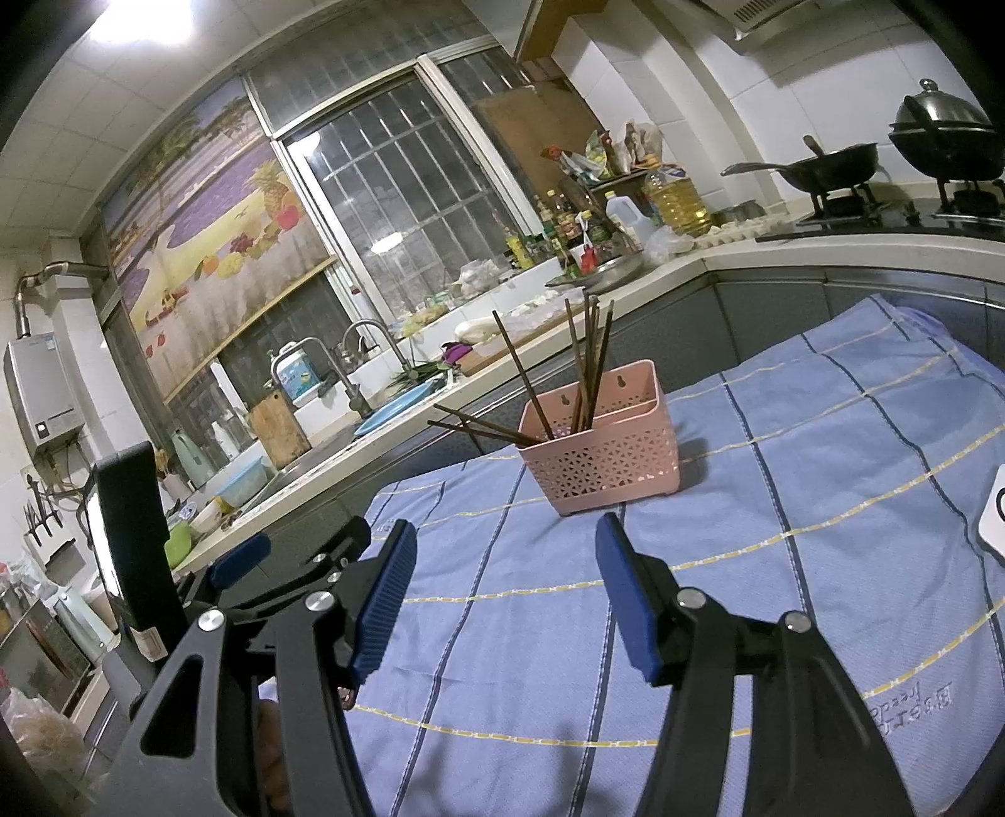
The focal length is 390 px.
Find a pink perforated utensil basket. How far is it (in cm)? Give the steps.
Pixel: (626, 457)
Edges: (527, 466), (671, 422)
Apparent span = sqrt((671 - 527)**2 + (466 - 422)**2) = 151 px
Physical span ~ 16.3 cm
Distance = focal length * physical span / apparent span = 390 * 16.3 / 151 = 42.1 cm
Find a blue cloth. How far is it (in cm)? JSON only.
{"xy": [821, 444], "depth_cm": 30.3}
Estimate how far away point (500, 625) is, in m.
0.349
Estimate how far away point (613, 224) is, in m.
1.145
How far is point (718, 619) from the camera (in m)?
0.067
